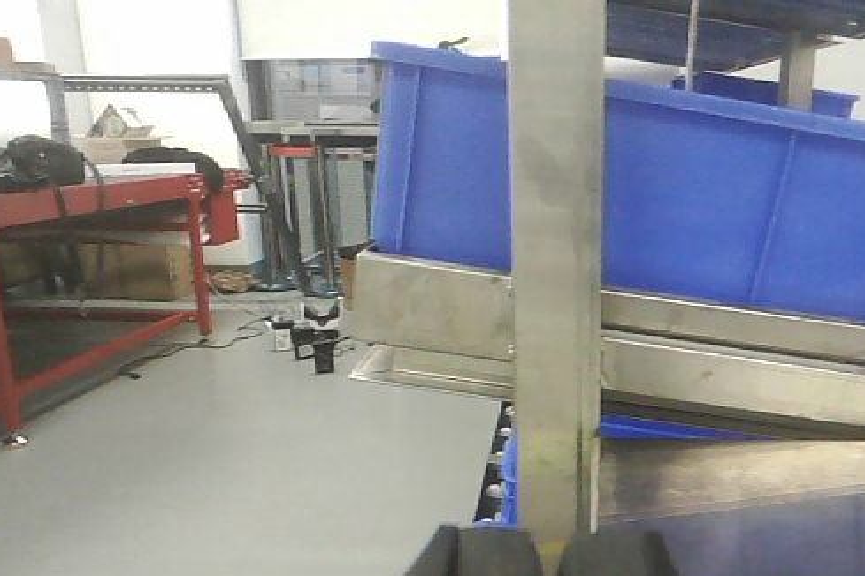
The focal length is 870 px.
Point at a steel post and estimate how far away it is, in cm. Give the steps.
Pixel: (558, 265)
Endpoints: (512, 295), (600, 295)
Size in pixels = 600 − 512 = 88 px
Actual size ≈ 6.2 cm
Distance = focal length × actual size / size in pixels = 870 × 6.2 / 88 = 61.3 cm
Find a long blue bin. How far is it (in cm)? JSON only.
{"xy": [773, 195], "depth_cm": 68.0}
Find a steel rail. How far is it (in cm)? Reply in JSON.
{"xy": [773, 343], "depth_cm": 67.5}
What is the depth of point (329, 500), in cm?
201.1
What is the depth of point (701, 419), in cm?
66.4
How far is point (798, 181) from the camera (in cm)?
67.6
